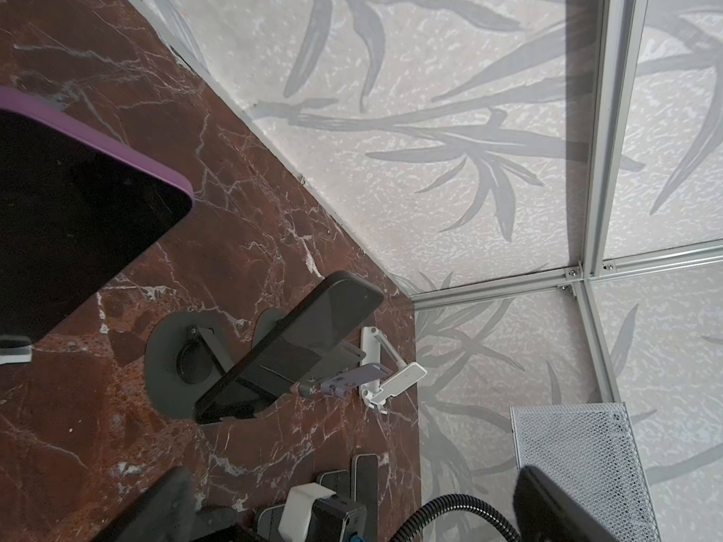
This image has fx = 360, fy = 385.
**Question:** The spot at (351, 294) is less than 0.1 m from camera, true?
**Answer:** no

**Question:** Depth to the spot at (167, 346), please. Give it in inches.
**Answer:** Around 11.1 in.

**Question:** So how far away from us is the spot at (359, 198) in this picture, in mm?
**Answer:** That's 603 mm.

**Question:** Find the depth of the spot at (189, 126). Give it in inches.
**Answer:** 13.7 in or so.

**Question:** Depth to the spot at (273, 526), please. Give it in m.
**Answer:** 0.337 m, roughly.

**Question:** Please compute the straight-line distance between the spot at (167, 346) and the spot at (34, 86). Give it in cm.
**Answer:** Best guess: 18.8 cm.

